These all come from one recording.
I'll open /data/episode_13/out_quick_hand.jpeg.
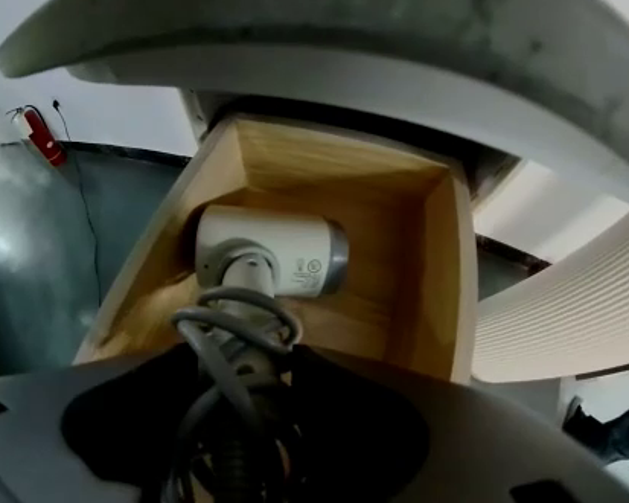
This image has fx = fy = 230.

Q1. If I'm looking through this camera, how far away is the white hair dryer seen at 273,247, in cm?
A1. 14.1

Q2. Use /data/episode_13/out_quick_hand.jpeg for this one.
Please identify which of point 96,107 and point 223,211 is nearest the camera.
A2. point 223,211

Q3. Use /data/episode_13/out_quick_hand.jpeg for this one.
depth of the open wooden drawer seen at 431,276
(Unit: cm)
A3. 18.7

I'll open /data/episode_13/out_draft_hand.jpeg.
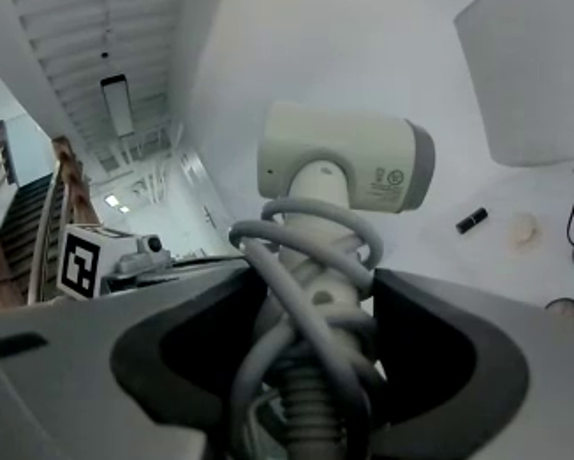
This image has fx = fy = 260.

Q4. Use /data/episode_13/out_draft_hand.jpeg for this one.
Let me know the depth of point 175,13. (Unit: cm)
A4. 179.9

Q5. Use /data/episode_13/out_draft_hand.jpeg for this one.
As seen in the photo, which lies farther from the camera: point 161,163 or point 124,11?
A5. point 161,163

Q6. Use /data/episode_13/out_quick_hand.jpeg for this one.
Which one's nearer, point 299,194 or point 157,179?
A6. point 299,194

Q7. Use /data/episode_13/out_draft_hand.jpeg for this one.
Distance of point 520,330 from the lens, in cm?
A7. 5.5

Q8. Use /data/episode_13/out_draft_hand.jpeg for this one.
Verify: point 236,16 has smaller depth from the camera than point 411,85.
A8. no

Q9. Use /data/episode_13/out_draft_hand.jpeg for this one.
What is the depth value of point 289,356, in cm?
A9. 10.1

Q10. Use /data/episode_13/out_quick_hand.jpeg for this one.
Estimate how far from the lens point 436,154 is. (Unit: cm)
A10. 19.1

